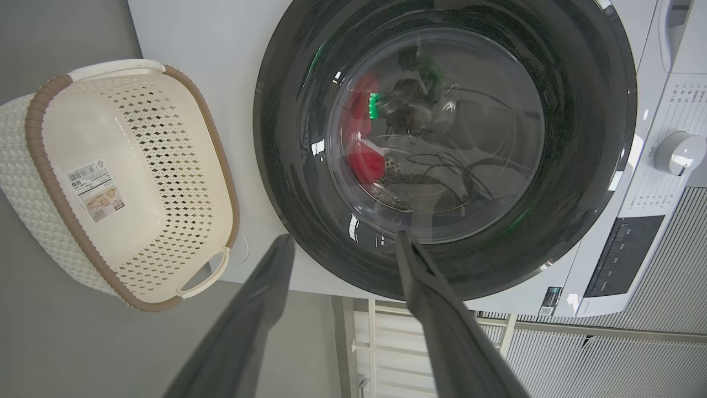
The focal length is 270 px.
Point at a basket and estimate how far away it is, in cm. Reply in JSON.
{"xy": [116, 183], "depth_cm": 38.9}
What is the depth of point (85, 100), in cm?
33.9
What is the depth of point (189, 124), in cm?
40.0
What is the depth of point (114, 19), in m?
0.374
